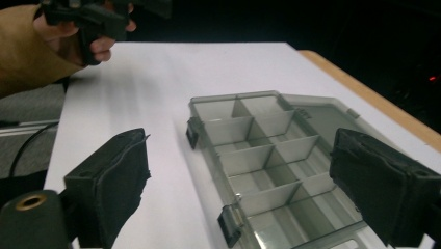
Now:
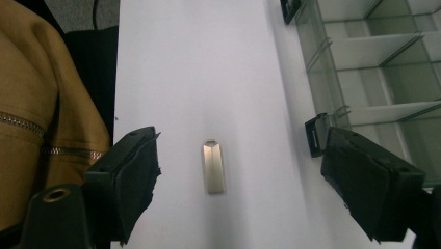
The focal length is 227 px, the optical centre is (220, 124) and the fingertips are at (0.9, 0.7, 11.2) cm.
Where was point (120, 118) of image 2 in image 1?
out of view
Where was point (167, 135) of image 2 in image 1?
out of view
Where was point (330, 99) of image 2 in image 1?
[227, 194]
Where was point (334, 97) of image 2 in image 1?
[229, 191]
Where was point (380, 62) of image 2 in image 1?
[262, 166]
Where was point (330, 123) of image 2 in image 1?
[232, 214]
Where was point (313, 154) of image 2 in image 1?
[228, 243]
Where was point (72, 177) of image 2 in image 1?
out of view
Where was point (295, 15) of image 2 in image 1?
[198, 142]
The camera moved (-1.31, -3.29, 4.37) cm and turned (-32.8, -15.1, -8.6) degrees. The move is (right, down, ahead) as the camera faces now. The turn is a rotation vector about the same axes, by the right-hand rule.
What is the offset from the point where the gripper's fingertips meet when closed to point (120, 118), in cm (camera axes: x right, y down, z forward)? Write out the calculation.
Match in image 1: out of view, so can't triangulate
Estimated depth ≈ 17.6 cm
Right of the camera = (x - centre x) × depth / focal length = (120 - 220) × 17.6 / 227 = -7.8 cm
Down from the camera = (y - centre y) × depth / focal length = (118 - 124) × 17.6 / 227 = -0.5 cm
From the fingertips = (right, down, depth) - fingertips = (-7.8, -0.5, 17.6) - (0.9, 0.7, 11.2) = (-8.7, -1.2, 6.4) cm
Between the fingers? no
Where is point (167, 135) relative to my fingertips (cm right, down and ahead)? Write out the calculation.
Match in image 1: out of view, so can't triangulate
Estimated depth ≈ 17.2 cm
Right of the camera = (x - centre x) × depth / focal length = (167 - 220) × 17.2 / 227 = -4.0 cm
Down from the camera = (y - centre y) × depth / focal length = (135 - 124) × 17.2 / 227 = 0.8 cm
From the fingertips = (right, down, depth) - fingertips = (-4.0, 0.8, 17.2) - (0.9, 0.7, 11.2) = (-4.9, 0.1, 6.0) cm
Between the fingers? no
